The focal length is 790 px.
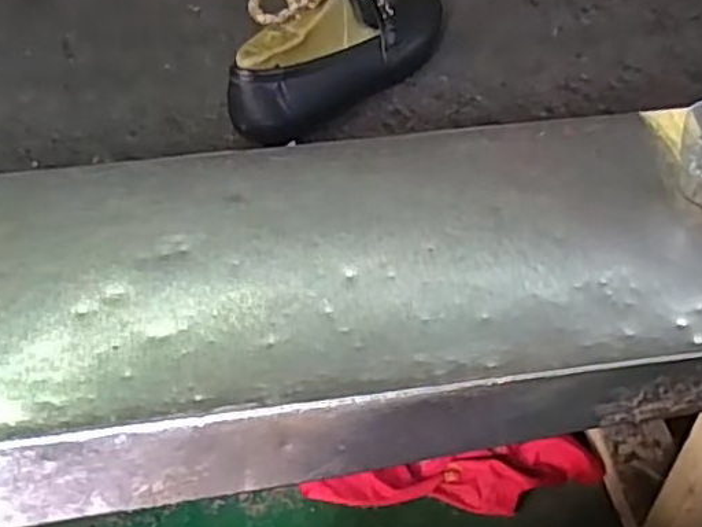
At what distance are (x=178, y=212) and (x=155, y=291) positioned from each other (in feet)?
0.232

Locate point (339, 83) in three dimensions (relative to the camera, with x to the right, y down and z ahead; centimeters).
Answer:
(-0.9, -14.8, 64.8)

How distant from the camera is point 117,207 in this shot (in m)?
0.530

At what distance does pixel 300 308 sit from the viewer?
0.471m

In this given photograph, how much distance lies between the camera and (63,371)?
1.440 feet

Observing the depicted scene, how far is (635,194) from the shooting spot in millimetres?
524

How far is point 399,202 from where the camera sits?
1.735ft

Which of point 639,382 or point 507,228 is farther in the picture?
point 507,228

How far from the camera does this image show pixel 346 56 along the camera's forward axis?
0.646 meters

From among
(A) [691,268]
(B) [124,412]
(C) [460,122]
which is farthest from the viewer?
(C) [460,122]

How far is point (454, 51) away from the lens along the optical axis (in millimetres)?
730

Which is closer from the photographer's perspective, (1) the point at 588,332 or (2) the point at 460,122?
(1) the point at 588,332

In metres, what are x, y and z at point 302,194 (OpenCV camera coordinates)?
(-0.033, -0.047, 0.539)

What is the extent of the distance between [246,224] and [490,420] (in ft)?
0.657

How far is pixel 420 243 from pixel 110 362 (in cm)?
19.8

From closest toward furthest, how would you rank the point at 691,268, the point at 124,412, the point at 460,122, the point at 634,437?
the point at 124,412 < the point at 691,268 < the point at 460,122 < the point at 634,437

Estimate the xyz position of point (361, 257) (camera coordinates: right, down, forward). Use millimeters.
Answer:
(6, -4, 493)

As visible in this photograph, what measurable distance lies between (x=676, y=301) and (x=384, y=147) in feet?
0.758

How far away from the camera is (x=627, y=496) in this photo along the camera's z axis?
1.014 meters

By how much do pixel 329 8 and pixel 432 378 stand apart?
1.091 feet

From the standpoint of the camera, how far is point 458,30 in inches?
29.79

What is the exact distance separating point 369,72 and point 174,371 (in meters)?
0.333

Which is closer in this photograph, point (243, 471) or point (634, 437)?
point (243, 471)
